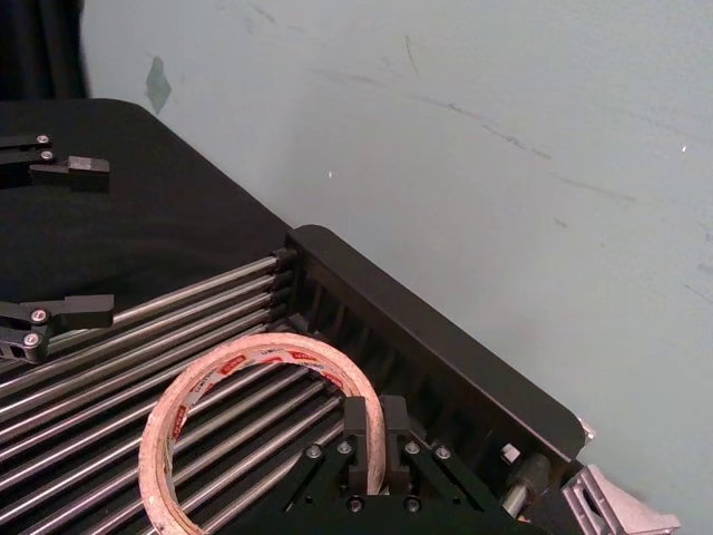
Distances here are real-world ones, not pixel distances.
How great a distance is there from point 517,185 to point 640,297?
4.07 inches

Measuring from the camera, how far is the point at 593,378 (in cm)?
30.1

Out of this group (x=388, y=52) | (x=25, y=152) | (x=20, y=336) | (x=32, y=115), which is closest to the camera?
(x=20, y=336)

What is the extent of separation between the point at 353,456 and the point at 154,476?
7.1cm

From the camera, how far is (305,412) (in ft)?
0.935

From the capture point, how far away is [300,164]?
0.453 meters

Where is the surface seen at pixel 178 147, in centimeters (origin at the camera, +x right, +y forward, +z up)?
(-23.7, 57.4, 16.6)

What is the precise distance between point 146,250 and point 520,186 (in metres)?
0.321

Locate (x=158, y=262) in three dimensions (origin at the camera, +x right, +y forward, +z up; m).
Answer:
(-0.178, 0.388, 0.010)

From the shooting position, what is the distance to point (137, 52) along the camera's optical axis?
2.066 feet

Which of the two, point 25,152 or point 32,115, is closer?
point 25,152

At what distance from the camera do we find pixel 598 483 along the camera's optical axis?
0.265m

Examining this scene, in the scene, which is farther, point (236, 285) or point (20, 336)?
point (236, 285)

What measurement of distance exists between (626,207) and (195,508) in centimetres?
29.2

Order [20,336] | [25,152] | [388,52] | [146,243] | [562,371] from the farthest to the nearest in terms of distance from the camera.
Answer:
[146,243] > [388,52] > [562,371] > [25,152] > [20,336]

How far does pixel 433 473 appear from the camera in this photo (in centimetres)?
14.3

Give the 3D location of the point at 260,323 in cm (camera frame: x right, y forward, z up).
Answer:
(-7.5, 33.1, -3.7)

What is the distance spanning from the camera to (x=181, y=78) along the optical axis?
1.859 ft

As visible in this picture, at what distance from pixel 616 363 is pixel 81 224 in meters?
0.457

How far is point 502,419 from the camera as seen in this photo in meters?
0.224

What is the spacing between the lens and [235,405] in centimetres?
27.4

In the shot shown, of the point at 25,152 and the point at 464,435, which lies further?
the point at 464,435

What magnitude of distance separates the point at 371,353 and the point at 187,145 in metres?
0.440
